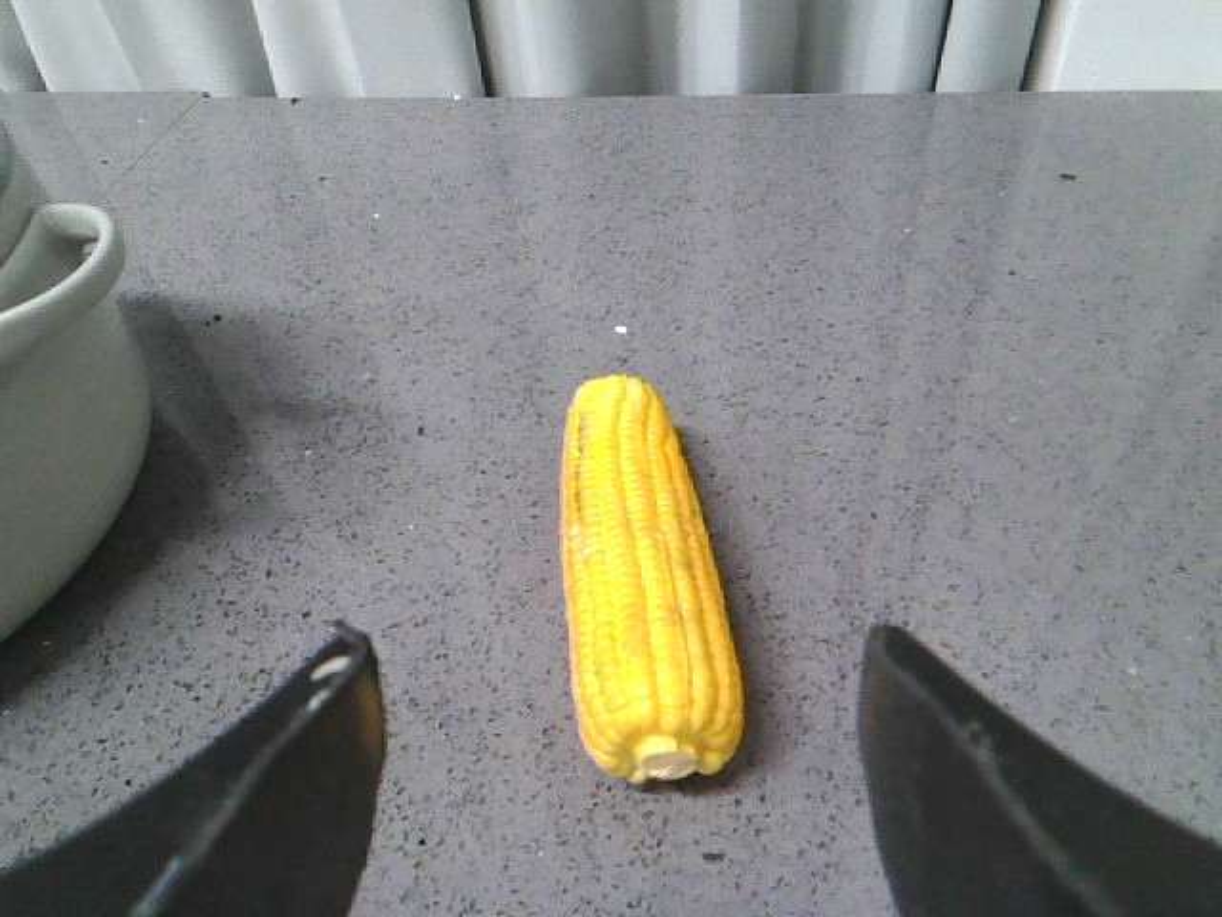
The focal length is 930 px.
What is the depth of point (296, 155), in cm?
59.9
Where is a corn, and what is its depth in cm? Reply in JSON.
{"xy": [652, 644], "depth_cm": 26.6}
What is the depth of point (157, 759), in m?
0.30
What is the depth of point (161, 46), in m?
0.66
